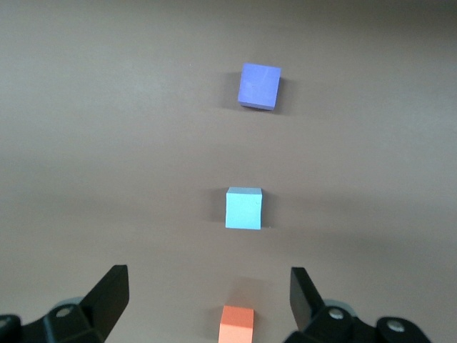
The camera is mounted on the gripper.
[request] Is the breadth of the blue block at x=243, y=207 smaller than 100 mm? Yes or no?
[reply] yes
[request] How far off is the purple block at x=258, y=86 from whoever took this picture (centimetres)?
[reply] 44 cm
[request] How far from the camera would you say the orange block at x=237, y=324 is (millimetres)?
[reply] 506 mm
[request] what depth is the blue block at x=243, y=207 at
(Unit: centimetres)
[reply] 47 cm
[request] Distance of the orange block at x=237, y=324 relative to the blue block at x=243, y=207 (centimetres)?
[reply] 22 cm
